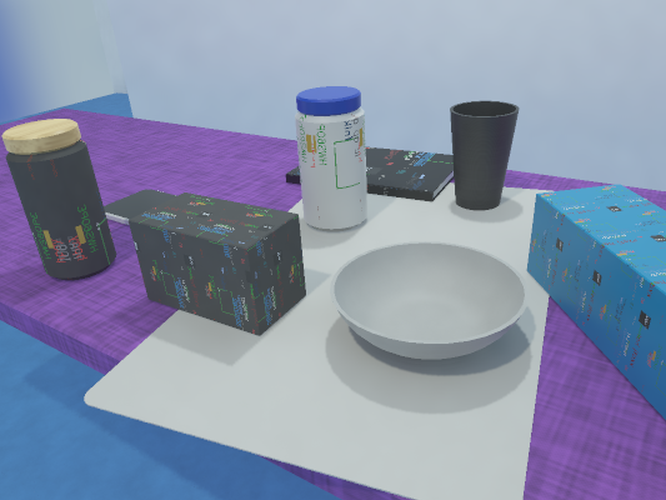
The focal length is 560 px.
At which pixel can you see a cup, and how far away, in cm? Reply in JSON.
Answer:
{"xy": [481, 151], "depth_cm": 56.7}

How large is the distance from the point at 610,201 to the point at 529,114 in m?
0.45

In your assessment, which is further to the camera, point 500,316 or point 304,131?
point 304,131

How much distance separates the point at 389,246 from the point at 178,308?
7.09 inches

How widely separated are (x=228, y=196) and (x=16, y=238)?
236 millimetres

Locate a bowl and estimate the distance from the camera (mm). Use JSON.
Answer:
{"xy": [429, 298], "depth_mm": 448}

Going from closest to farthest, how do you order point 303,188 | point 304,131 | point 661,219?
point 661,219, point 304,131, point 303,188

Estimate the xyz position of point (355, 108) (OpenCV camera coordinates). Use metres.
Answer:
(0.021, -0.132, 0.529)

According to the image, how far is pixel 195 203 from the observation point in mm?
467

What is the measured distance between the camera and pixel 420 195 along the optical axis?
63.5 cm

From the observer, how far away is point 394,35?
0.91 m

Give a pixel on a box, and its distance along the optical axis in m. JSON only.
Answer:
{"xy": [221, 260], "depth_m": 0.407}

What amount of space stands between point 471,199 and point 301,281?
235mm

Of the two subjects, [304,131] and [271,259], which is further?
[304,131]

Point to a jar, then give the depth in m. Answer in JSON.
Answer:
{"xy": [331, 156], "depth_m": 0.535}

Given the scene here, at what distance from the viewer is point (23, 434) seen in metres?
1.38

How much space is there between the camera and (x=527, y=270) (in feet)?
1.58

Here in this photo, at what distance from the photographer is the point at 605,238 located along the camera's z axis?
377 mm

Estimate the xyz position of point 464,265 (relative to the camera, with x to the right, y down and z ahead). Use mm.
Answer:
(104, 13, 449)

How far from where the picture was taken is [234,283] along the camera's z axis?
16.15 inches

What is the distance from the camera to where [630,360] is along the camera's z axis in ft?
1.16
